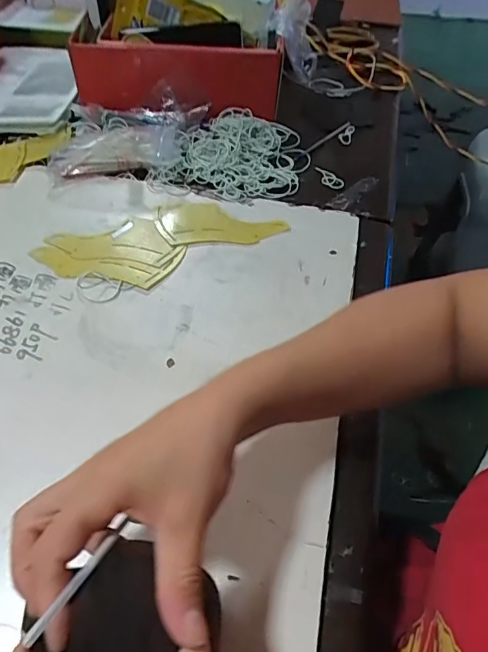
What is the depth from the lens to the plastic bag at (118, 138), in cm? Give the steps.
Edge pixels: (48, 166), (208, 104)
True size across the line of sight ~ 21.8 cm
Apparent size = sqrt((208 - 48)**2 + (166 - 104)**2) = 172 px
Focal length ~ 480 px
Depth = focal length * true size / apparent size = 480 * 21.8 / 172 = 60.8 cm
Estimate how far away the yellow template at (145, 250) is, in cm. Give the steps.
Edge pixels: (59, 276), (280, 221)
True size across the line of sight ~ 24.4 cm
Apparent size = sqrt((280 - 59)**2 + (276 - 221)**2) = 228 px
Depth = focal length * true size / apparent size = 480 * 24.4 / 228 = 51.4 cm
